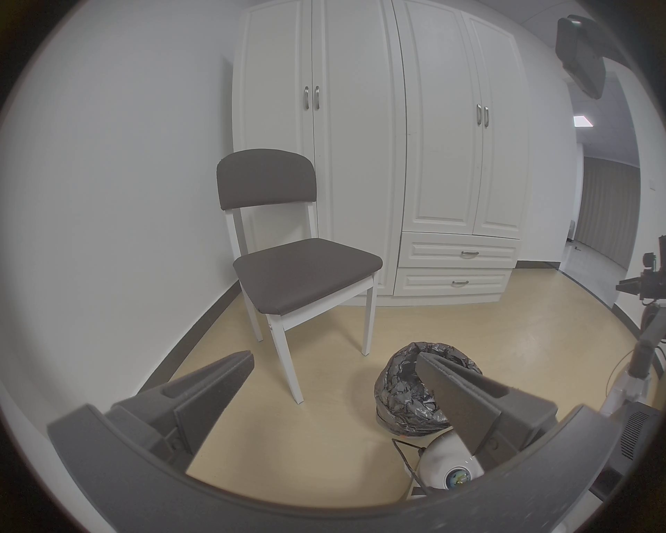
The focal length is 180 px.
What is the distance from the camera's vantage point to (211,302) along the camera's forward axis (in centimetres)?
88.7

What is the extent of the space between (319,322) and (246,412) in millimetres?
544

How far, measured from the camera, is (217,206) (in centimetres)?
91.9

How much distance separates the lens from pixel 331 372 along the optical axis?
647 millimetres

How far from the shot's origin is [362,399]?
0.535 meters

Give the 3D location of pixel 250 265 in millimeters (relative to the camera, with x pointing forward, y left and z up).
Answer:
(519, 250, 5)

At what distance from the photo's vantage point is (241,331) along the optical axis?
33.20 inches

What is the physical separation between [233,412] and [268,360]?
0.848 ft

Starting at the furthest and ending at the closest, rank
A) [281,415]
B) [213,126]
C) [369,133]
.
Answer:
[213,126], [369,133], [281,415]

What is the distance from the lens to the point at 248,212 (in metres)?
0.832

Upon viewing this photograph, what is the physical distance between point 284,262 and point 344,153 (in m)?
0.541

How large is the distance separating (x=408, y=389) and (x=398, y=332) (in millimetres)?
513

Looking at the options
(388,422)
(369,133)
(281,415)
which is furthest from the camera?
(369,133)

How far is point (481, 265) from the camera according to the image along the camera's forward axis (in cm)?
83.6

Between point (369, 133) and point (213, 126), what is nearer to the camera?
point (369, 133)

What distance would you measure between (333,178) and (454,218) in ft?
2.014

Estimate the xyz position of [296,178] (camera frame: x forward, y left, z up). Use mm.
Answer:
(653, 142, 348)

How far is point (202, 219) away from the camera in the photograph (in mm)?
802

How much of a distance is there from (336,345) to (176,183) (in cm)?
104.1

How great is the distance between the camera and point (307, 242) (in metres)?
0.718

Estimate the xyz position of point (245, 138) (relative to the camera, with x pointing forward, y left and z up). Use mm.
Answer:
(680, 410, 600)

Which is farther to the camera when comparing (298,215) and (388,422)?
(298,215)

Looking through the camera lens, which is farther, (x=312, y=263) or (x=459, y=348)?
(x=459, y=348)
